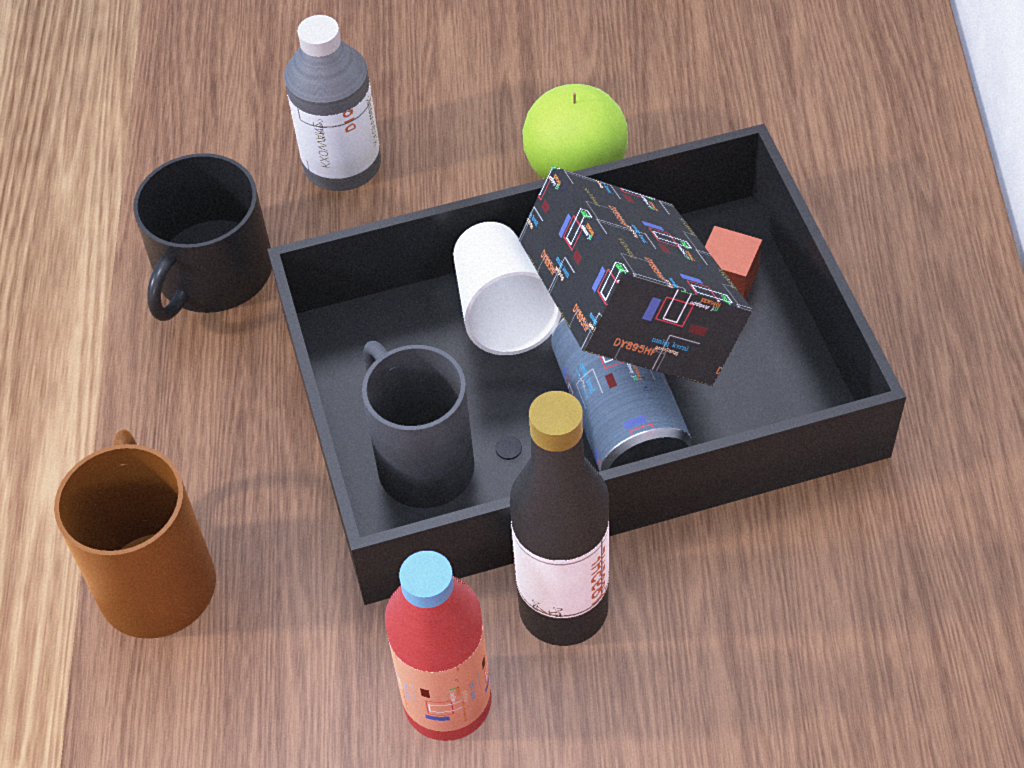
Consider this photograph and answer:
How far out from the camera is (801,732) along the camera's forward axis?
1.12m

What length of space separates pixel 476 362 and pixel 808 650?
12.67 inches

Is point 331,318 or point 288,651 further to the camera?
point 331,318

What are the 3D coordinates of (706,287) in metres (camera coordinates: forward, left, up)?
(1.147, -0.127, 0.063)

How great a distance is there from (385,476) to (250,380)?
0.15m

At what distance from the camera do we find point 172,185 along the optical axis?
4.363ft

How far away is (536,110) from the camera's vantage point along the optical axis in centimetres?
134.4

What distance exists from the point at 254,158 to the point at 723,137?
38.0 centimetres

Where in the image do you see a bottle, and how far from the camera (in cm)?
(438, 649), 102.4 cm

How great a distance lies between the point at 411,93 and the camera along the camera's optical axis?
4.758 feet

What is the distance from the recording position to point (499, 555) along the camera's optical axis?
46.49 inches

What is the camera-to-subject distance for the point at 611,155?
4.394 ft

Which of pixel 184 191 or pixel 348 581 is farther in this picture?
pixel 184 191

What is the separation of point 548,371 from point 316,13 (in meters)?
0.43

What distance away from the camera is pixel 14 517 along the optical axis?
7.399 feet

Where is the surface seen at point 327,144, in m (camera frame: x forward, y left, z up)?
(1.348, 0.141, 0.183)

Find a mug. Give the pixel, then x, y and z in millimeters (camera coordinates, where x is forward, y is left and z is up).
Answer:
(417, 399), at (1225, 66, -11)

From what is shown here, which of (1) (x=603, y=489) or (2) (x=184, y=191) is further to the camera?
(2) (x=184, y=191)

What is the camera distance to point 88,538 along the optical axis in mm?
1165
